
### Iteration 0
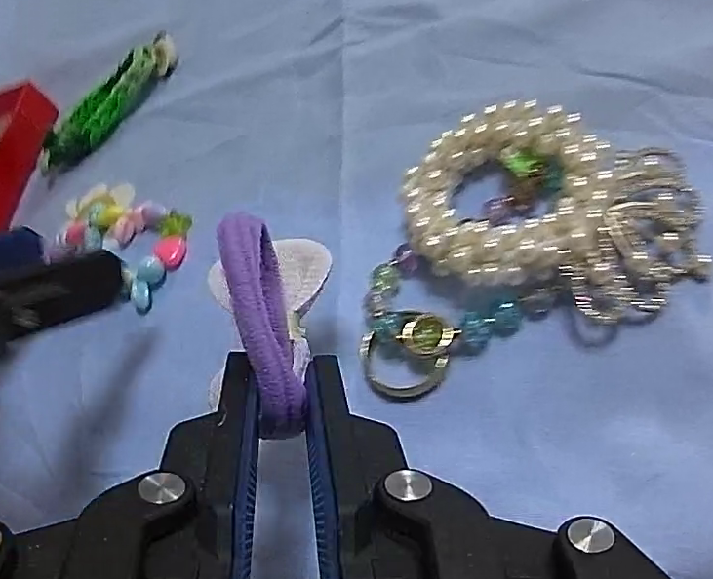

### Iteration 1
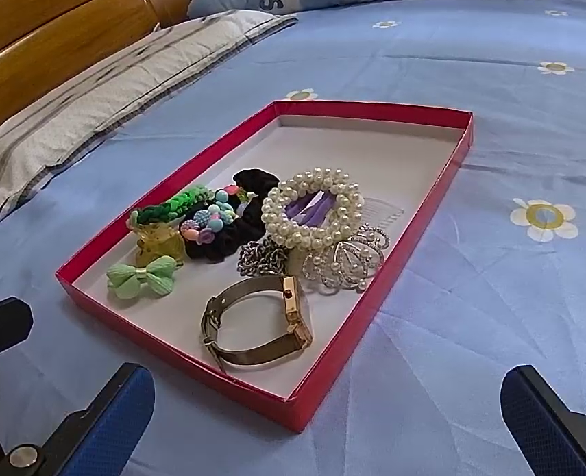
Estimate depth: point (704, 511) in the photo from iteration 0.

Approximately 10.8 cm.

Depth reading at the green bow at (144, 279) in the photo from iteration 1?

Approximately 26.7 cm.

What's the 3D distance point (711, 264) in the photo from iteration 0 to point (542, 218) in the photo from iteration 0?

Approximately 4.7 cm.

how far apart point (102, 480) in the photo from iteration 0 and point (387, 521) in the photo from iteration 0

Approximately 12.9 cm.

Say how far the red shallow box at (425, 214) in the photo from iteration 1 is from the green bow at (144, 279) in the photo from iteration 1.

Approximately 18.5 cm.

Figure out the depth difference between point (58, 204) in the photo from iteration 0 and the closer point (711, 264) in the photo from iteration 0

Approximately 12.6 cm.

